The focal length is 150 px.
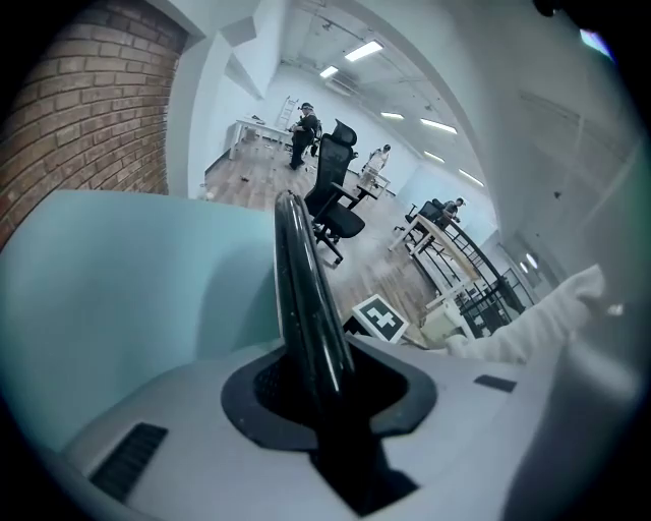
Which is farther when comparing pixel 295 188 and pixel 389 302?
pixel 295 188

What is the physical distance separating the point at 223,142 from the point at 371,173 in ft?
12.383

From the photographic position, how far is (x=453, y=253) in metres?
1.623

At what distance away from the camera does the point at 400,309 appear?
159.5 cm

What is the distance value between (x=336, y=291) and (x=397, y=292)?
0.914 m

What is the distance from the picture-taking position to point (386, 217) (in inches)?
156.58

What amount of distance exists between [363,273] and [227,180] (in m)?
2.248

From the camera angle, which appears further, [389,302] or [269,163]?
[269,163]

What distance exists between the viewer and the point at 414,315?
1636mm

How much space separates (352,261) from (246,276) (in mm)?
1644

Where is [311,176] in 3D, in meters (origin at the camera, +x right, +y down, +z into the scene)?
(-0.297, -2.083, 3.551)

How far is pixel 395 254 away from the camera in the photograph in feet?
8.332

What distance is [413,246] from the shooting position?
3099 millimetres

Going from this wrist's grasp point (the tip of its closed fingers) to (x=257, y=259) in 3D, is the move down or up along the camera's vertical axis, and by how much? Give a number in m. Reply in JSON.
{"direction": "up", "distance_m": 0.054}

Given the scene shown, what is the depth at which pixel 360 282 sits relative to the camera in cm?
162.5

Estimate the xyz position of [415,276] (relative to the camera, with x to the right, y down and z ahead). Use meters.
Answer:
(1.533, 0.271, 2.343)

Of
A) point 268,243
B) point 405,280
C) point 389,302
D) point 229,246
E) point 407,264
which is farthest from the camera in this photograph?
point 407,264

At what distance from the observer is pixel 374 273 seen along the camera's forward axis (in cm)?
186.8

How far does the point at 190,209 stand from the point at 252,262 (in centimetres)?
20.9

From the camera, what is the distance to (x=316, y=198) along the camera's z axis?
126.7cm

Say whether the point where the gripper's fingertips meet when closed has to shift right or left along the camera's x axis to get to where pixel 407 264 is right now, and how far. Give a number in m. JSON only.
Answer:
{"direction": "right", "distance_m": 1.466}

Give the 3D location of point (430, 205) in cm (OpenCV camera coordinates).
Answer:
(256.6, -132.2, 314.4)

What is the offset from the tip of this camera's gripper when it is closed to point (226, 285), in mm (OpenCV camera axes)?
(-168, -12, 117)

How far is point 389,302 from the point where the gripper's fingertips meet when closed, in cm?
170.3

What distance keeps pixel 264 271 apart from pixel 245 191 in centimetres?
204.5

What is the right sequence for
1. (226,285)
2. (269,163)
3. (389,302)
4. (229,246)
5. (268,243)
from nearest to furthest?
(226,285)
(229,246)
(268,243)
(389,302)
(269,163)

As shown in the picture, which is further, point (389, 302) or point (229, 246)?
point (389, 302)
